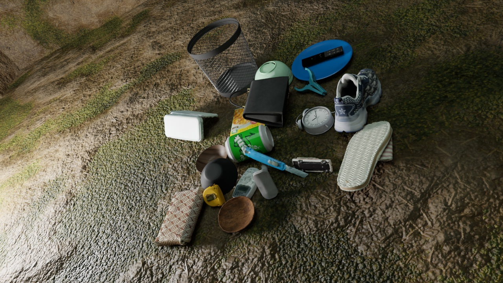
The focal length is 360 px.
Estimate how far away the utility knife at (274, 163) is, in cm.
105.0
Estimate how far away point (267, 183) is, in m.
1.018
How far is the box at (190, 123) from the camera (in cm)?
139.0
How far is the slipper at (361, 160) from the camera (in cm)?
92.6
